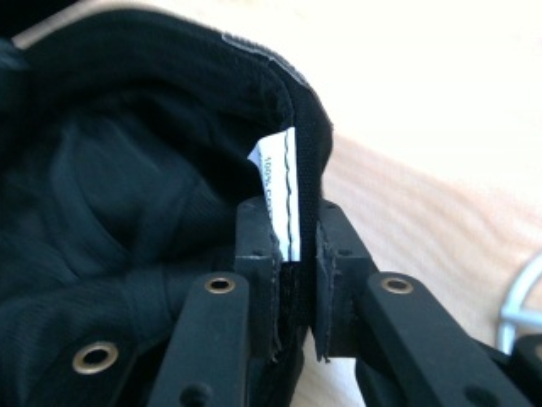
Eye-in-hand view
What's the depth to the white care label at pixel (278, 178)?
About 9.1 centimeters
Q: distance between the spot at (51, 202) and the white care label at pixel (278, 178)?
About 15.5 centimeters
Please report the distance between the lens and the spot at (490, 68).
About 24.0 centimeters
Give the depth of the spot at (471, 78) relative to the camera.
About 23.7 centimeters
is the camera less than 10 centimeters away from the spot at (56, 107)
No
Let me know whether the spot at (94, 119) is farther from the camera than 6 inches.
Yes
